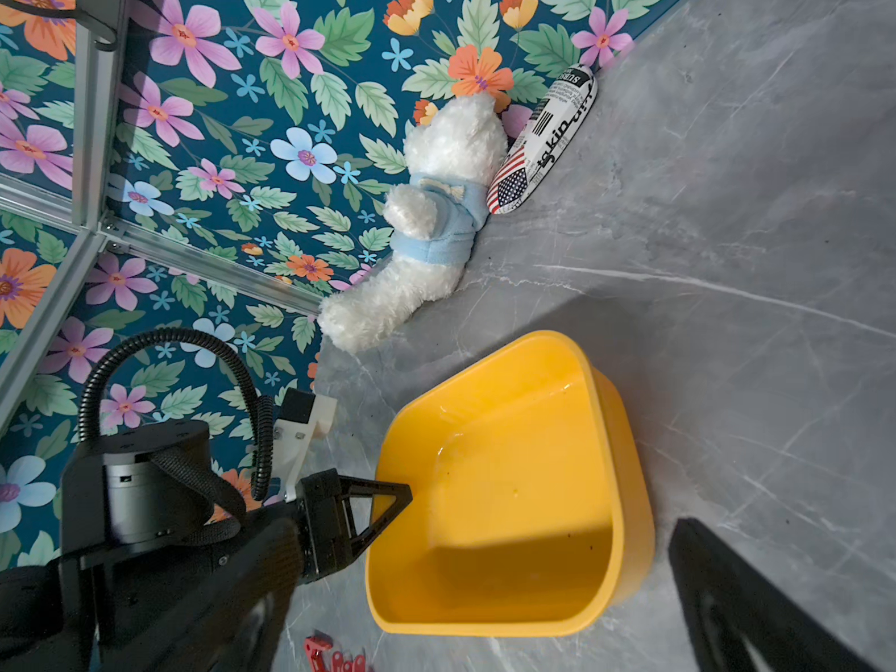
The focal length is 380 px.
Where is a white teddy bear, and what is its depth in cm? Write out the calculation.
Position in the image: (437, 211)
Edge pixels: (361, 349), (490, 95)
Size in the image = √((490 - 361)² + (349 - 95)²) = 285 px
Actual size ≈ 28.0 cm
Distance from the camera = focal length × actual size / size in the image = 380 × 28.0 / 285 = 37.3 cm
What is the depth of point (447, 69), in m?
0.432
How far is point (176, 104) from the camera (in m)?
0.464
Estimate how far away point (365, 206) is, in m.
0.611
